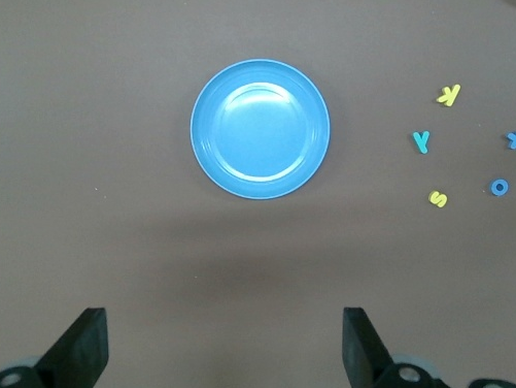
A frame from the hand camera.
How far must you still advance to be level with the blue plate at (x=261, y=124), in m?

0.425 m

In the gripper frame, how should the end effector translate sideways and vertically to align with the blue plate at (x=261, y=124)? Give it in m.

Right 0.023 m and up 0.085 m

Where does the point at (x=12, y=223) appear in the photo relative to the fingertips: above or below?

Above

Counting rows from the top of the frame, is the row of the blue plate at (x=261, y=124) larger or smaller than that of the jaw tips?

Smaller

